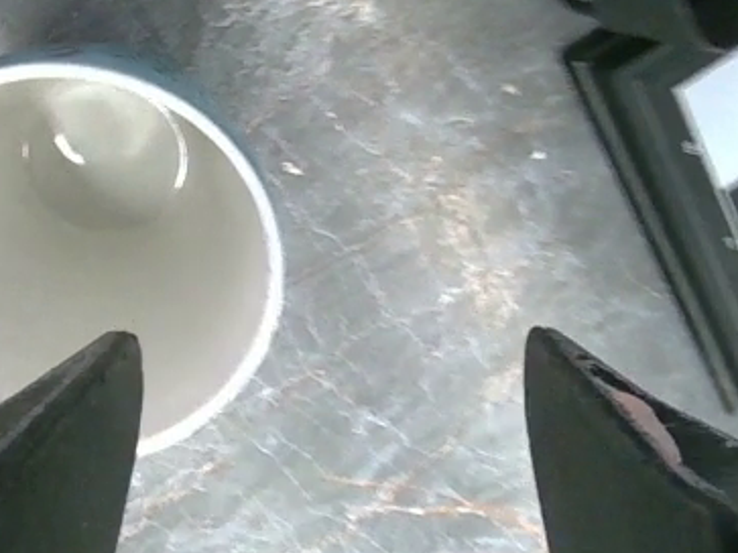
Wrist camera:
- Distance between the blue cup at 57,247 and pixel 724,529 please
Reply in plain English.
- roughly 218 millimetres
- For the blue cup at 57,247 and pixel 330,360, whose distance to the camera is larger? Reply in plain English.
- Pixel 330,360 is the farther one.
- Need to know the nearer one: pixel 724,529 or pixel 675,303. Reply in plain English.
- Pixel 724,529 is in front.
- What's the distance between pixel 401,493 and pixel 261,200? Reply in plain English.
- ~186 millimetres
- I want to know how far pixel 401,493 is from the camera. Reply in plain English.
- Roughly 324 millimetres from the viewpoint.
- Tell me the distance between the camera and pixel 466,19. Reply in plain English.
- I'd say 265 millimetres.
